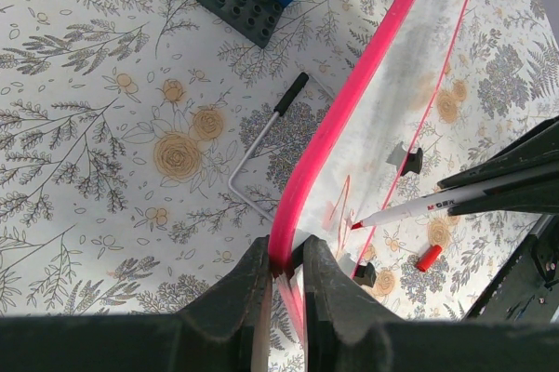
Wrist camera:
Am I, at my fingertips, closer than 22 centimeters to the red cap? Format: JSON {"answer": false}
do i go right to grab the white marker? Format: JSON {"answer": true}
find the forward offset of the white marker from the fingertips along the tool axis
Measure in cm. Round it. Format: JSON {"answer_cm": 6}
